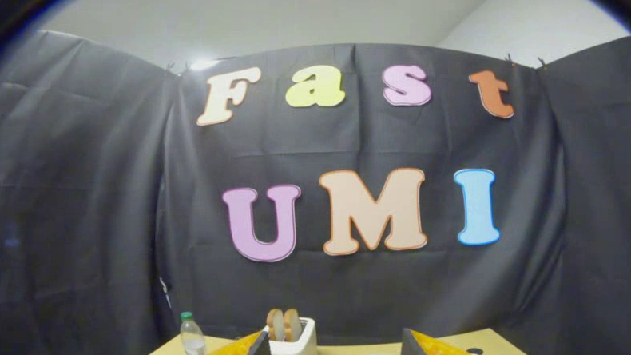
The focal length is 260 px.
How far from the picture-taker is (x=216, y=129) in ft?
3.366

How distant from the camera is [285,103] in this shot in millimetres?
1001

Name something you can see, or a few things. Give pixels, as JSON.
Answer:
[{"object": "small clear bottle", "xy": [192, 335]}]

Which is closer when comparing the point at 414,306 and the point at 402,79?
the point at 414,306

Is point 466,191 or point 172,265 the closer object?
point 466,191

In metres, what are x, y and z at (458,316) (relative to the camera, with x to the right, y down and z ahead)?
(0.500, 0.528, 0.680)

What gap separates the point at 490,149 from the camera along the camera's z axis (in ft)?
2.692

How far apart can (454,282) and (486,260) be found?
0.490ft

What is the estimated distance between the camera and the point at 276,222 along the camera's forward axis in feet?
2.899

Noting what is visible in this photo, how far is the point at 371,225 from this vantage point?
0.825 metres

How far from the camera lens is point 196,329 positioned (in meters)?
0.483

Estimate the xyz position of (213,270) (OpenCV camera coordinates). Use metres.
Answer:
(-0.394, 0.380, 0.874)

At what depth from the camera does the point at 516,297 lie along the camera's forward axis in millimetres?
647

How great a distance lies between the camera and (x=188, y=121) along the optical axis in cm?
106.3

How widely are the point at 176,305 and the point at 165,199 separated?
0.502 meters

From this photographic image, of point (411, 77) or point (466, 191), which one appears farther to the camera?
point (411, 77)

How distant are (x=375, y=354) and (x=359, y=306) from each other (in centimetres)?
22.6

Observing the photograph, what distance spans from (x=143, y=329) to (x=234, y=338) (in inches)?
15.69
